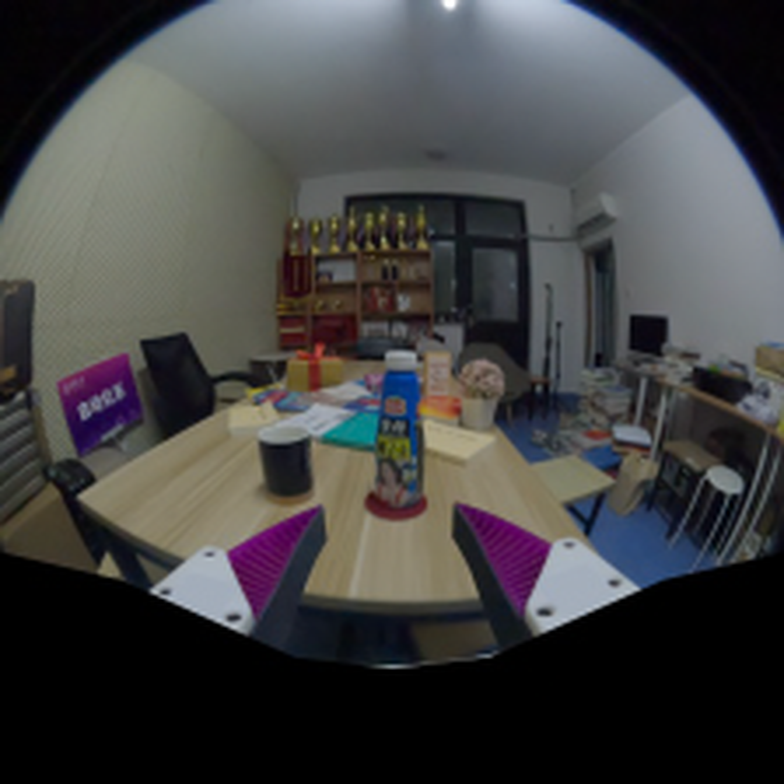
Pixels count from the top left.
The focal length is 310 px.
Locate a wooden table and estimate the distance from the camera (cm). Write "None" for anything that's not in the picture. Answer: (211,491), 41.7 centimetres
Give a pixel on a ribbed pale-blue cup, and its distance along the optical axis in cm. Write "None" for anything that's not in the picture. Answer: None
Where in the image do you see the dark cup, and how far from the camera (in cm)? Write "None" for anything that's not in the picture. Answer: (288,460), 40.2 centimetres
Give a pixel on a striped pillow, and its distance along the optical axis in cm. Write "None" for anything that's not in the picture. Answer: None
